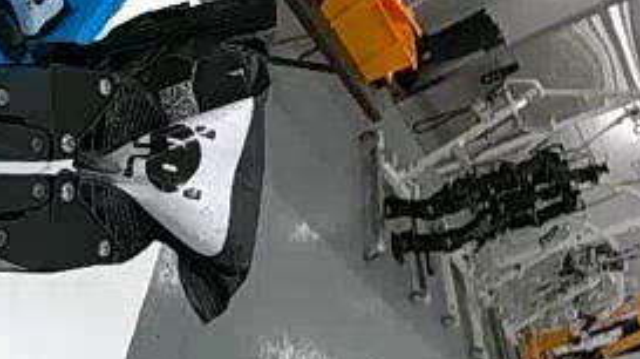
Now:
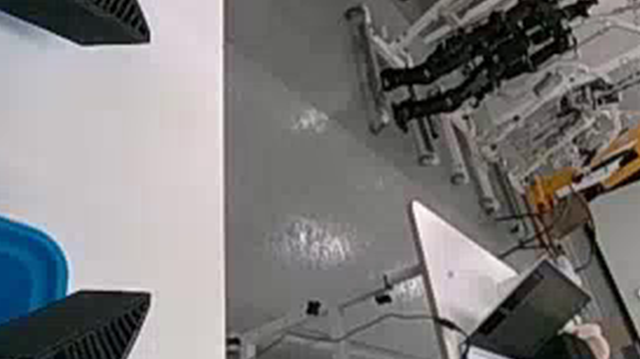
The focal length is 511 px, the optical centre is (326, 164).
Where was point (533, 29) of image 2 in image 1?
[542, 185]
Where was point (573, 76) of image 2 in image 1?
[579, 234]
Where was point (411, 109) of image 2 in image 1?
[409, 241]
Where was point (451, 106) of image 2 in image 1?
[450, 247]
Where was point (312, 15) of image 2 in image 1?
[326, 132]
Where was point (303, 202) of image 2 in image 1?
[275, 327]
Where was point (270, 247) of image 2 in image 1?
out of view
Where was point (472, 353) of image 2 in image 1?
out of view
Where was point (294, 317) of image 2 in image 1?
out of view
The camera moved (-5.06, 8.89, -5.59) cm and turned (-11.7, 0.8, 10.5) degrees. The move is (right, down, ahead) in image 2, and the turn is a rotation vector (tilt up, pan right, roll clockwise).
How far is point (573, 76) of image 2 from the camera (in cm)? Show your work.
In image 1: (579, 234)
Lens distortion: small
Without the rotation = (579, 234) rotated by (11.7, -0.8, -10.5) degrees = (570, 83)
Disparity in y = 83 − 76 = 7 px, too small to triangulate
Depth by eye ≈ 471.3 cm
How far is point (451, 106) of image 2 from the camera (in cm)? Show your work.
In image 1: (450, 247)
Lens distortion: small
Without the rotation = (450, 247) rotated by (11.7, -0.8, -10.5) degrees = (445, 119)
Disparity in y = 119 − 106 = 13 px
Pixels from centre = 119 − 164 = -45 px
Depth = (focal length × move down − pixels from centre × move ahead) / disparity = (511 × 8.89 − (-45) × (-5.59)) / 13 = (4542.79 − 251.55) / 13 = 4291.24 / 13 = 330.1 cm
